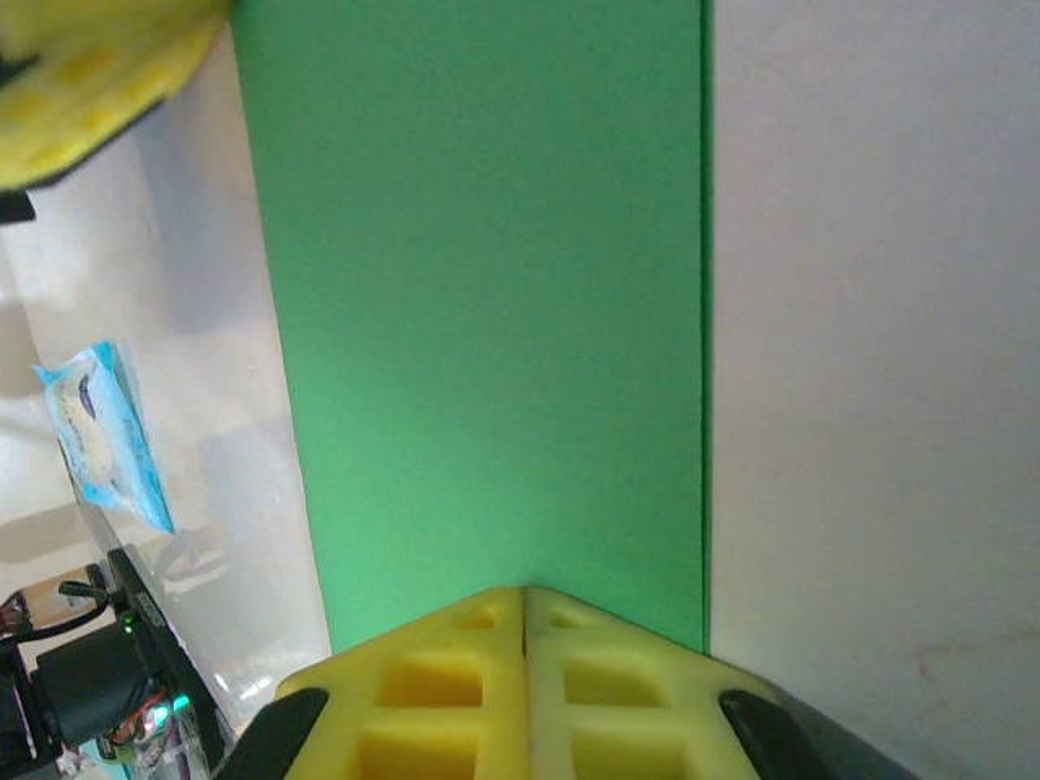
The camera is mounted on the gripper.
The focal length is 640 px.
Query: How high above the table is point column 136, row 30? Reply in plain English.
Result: Its height is 1.9 cm.
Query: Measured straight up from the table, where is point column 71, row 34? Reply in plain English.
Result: It's 2.9 cm up.
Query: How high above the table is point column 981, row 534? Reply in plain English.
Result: It's 0.0 cm up.
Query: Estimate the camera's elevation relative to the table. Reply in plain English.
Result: The camera is at 5.3 cm.
